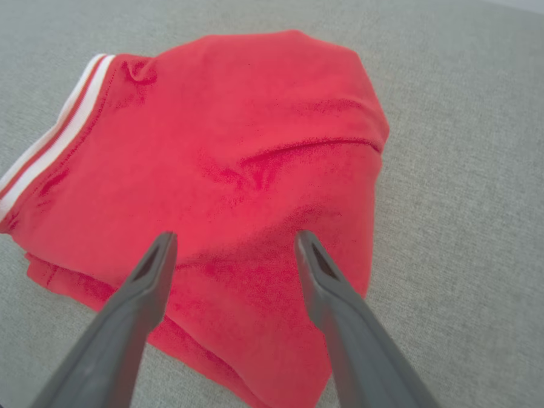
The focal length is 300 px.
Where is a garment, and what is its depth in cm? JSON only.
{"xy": [232, 167], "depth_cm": 15.1}
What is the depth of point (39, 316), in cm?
20.0
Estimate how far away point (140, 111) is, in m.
0.184
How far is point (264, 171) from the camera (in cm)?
14.6
